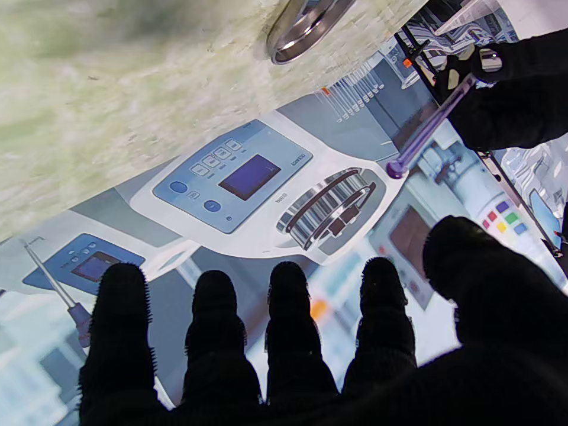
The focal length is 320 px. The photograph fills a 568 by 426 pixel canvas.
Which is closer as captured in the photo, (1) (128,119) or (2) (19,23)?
(2) (19,23)

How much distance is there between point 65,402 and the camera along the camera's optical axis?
0.464 metres

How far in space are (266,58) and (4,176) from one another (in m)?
0.339

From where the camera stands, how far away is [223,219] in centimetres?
63.0

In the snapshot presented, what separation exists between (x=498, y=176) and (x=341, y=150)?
29.04 inches

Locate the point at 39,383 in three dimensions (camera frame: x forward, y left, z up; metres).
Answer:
(0.456, 0.341, -0.238)

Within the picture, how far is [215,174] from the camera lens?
2.164 feet

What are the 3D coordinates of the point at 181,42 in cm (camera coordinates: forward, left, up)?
(30.2, 9.4, 15.8)

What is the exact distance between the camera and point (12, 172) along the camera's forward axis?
0.311 metres

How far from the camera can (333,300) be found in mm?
679

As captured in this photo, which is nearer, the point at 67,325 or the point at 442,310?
the point at 67,325

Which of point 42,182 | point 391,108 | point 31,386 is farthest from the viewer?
point 391,108

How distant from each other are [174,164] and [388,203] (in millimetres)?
573

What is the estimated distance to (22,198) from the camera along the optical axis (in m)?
0.367

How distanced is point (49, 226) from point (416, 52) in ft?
3.962

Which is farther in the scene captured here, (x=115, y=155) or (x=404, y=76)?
(x=404, y=76)

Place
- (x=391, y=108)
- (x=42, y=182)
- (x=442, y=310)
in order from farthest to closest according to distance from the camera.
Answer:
(x=391, y=108), (x=442, y=310), (x=42, y=182)

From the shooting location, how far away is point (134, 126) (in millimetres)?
390

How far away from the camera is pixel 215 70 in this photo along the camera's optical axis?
0.396 m

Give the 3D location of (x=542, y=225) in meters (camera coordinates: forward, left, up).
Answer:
(1.515, -1.253, -0.062)

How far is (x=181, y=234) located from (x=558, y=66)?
0.541 m

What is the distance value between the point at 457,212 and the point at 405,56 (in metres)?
0.572

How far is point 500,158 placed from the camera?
1538 mm
